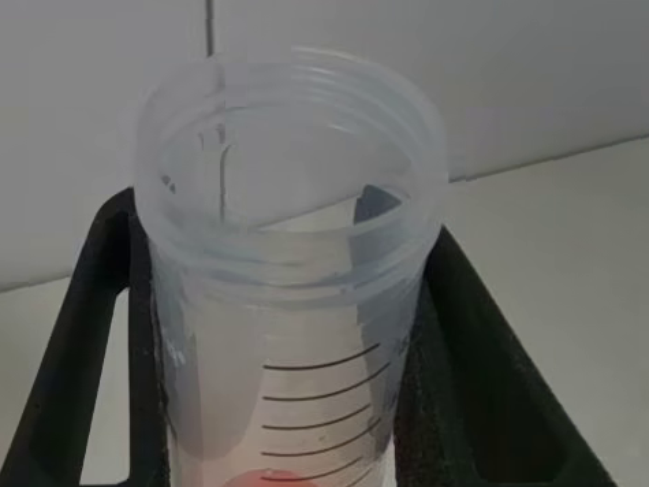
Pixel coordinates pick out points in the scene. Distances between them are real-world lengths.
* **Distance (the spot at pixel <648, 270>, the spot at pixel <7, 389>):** 31.7 centimeters.
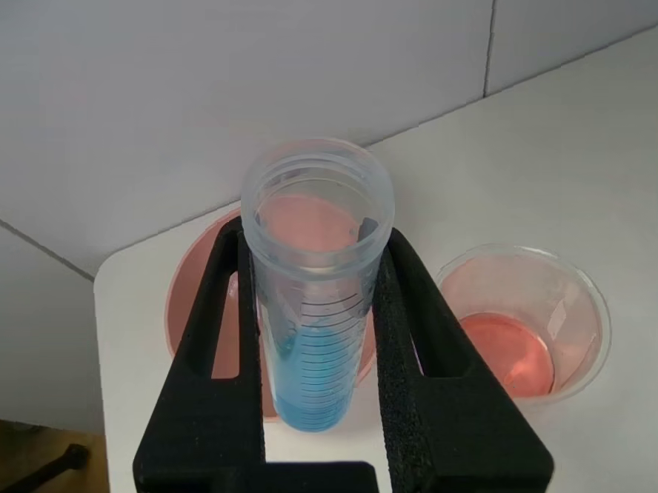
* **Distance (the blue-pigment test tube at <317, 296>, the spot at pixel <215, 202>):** 33.7 centimeters.
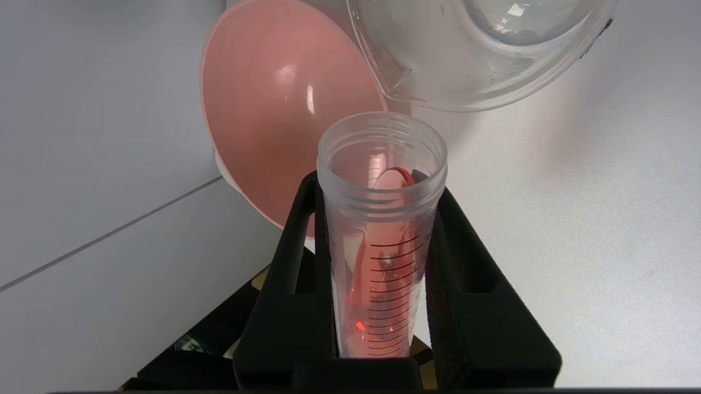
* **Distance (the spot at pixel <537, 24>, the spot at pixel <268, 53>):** 16.3 centimeters.
